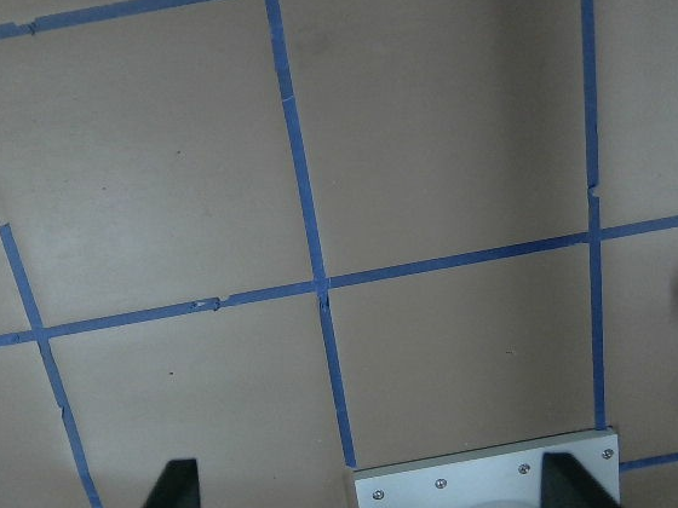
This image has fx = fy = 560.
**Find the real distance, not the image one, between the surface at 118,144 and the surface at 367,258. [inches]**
It's about 8.7 in.

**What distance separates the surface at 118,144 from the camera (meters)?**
Depth: 0.443 m.

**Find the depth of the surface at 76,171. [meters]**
0.446 m from the camera.

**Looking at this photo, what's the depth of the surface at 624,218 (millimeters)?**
Roughly 489 mm from the viewpoint.

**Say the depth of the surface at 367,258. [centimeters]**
Estimated at 48.3 cm.

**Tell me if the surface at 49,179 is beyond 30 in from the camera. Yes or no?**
no

